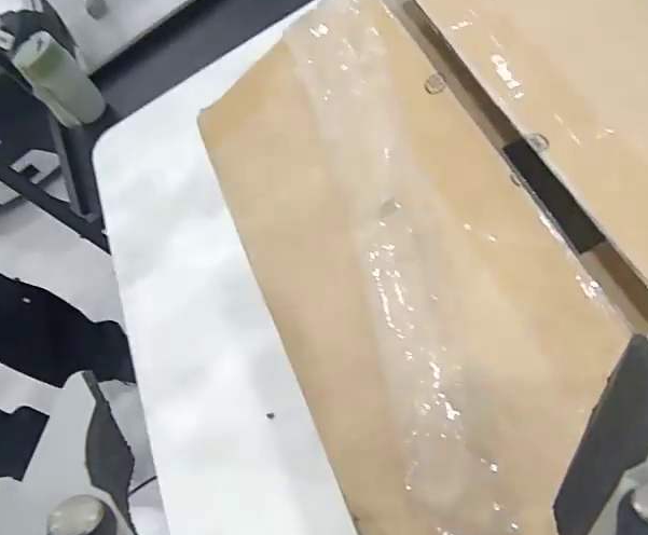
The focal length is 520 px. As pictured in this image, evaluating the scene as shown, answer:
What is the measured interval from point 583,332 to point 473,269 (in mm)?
47

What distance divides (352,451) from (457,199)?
0.109m

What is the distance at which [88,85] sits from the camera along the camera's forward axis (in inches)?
38.22

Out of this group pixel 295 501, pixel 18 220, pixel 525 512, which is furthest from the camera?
pixel 18 220

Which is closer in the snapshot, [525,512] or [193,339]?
[525,512]

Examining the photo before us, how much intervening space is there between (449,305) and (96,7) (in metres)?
1.804

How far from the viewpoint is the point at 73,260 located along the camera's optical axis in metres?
1.449

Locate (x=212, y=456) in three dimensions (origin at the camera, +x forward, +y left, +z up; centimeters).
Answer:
(39.8, 8.7, -14.8)

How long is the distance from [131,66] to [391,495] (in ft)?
3.323

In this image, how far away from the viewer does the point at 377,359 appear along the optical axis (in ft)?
0.670

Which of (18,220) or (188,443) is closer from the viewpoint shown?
(188,443)

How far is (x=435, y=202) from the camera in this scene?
0.220 m

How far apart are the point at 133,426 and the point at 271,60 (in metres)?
1.066

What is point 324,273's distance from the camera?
234 millimetres

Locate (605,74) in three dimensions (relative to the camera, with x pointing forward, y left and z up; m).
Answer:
(0.216, -0.117, 0.080)

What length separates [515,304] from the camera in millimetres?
187

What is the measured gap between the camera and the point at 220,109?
0.310m

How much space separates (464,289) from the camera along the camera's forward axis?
19.8 cm

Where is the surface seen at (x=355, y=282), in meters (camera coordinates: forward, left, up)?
(0.224, -0.012, -0.009)

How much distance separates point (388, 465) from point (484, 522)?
0.039m

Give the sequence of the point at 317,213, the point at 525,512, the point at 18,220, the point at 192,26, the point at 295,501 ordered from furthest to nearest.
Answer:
1. the point at 18,220
2. the point at 192,26
3. the point at 295,501
4. the point at 317,213
5. the point at 525,512

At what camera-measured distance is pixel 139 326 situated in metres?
0.478

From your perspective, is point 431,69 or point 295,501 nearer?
point 431,69
